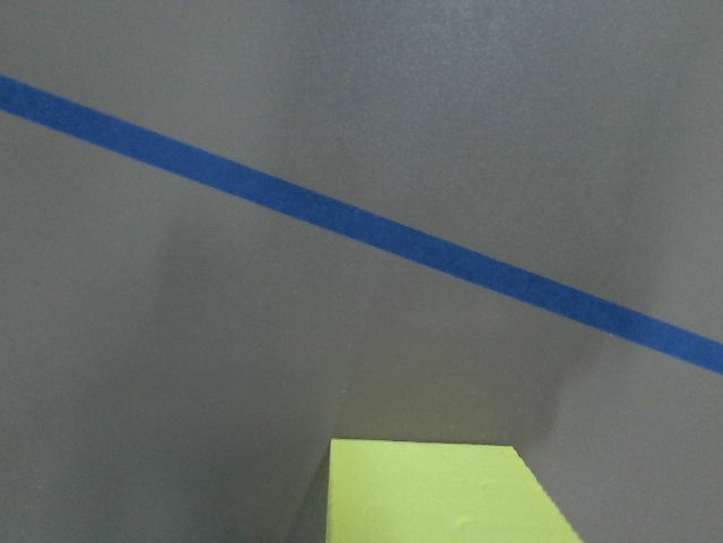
Operator: what's the real distance pixel (51, 192) to pixel (360, 131)
Reply in plain English.
Robot: The distance separating pixel (51, 192) and pixel (360, 131) is roughly 0.096 m.
Operator: Camera-to-pixel (284, 210) range? Reply in plain English.
Robot: Seen from the camera, pixel (284, 210) lies at a depth of 0.162 m.
Operator: What distance separates pixel (533, 525) from the camera? Reply in plain English.
Robot: The camera is separated from pixel (533, 525) by 0.133 m.
Operator: What's the depth to pixel (360, 131)? Reply in plain English.
Robot: The picture puts pixel (360, 131) at a depth of 0.160 m.
Operator: Guess how far pixel (46, 332) is from the lens. Reply in plain English.
Robot: Pixel (46, 332) lies at roughly 0.164 m from the camera.
Operator: I want to know how far pixel (57, 264) is from the camera. Reply in plain English.
Robot: From the viewpoint of this photo, pixel (57, 264) is 0.161 m away.
